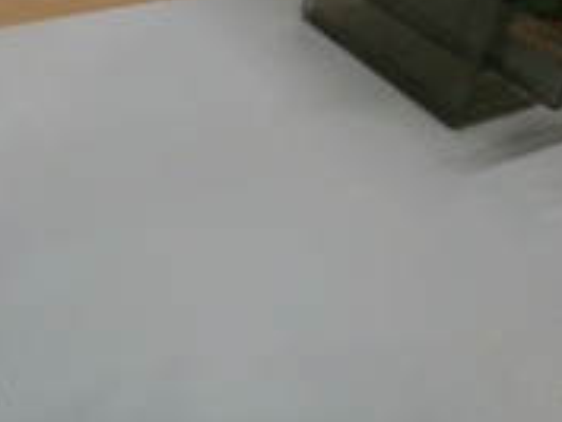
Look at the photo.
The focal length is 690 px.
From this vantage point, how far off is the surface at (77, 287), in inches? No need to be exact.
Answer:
It's roughly 9 in from the lens.
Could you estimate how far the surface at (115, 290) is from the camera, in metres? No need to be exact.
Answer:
0.24 m.
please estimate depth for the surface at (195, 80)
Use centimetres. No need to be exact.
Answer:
Maybe 35 cm.
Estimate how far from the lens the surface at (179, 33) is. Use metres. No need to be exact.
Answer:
Roughly 0.39 m from the viewpoint.
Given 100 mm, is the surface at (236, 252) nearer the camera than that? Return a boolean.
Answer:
False
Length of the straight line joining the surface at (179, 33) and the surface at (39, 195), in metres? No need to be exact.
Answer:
My estimate is 0.16 m.
